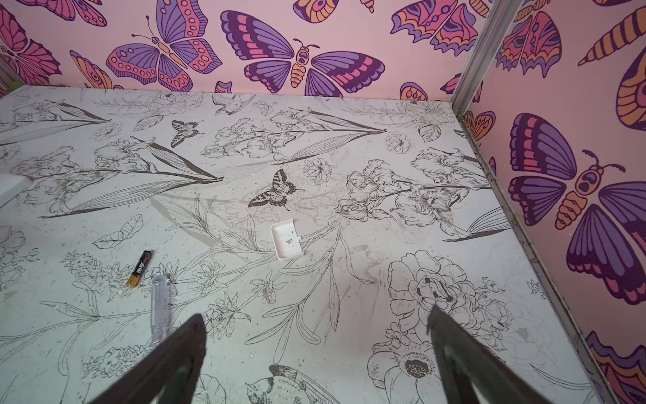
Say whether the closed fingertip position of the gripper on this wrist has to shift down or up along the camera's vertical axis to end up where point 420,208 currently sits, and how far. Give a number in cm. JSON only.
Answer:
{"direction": "up", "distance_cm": 3.3}

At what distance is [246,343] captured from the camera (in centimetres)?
24.8

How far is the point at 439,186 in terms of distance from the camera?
0.386 metres

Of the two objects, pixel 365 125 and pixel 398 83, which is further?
pixel 398 83

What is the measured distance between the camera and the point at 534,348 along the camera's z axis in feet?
0.804

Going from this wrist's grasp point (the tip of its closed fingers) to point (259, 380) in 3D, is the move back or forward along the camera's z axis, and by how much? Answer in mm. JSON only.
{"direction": "forward", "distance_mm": 135}

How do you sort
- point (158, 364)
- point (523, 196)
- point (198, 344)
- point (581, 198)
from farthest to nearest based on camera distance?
point (523, 196) > point (581, 198) > point (198, 344) > point (158, 364)

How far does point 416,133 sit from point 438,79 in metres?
0.185

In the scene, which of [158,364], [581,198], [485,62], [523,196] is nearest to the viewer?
[158,364]

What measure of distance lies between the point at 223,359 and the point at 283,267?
109 mm

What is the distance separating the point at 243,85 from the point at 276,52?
125 millimetres

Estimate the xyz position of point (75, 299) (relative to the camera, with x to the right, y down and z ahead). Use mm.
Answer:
(-295, 118, 277)

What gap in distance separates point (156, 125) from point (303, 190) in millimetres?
371

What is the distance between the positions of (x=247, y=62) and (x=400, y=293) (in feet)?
1.881

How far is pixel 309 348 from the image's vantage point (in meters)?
0.246

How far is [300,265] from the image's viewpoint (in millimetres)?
302

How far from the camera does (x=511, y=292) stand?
28.0 cm

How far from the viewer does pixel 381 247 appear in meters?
0.317

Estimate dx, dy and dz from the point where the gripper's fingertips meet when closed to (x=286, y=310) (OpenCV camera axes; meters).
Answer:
(-0.035, 0.076, 0.174)

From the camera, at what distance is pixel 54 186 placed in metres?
0.389

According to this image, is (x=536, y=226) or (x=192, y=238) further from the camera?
(x=536, y=226)

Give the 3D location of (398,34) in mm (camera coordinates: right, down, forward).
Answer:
(178, -330, 495)

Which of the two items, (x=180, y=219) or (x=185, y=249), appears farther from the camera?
(x=180, y=219)

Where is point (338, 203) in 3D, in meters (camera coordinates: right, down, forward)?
(0.034, 0.011, 0.365)

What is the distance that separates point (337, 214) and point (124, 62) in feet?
2.201

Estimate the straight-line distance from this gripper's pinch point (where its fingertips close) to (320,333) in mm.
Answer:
185

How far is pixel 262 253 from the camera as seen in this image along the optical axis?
31.3 centimetres
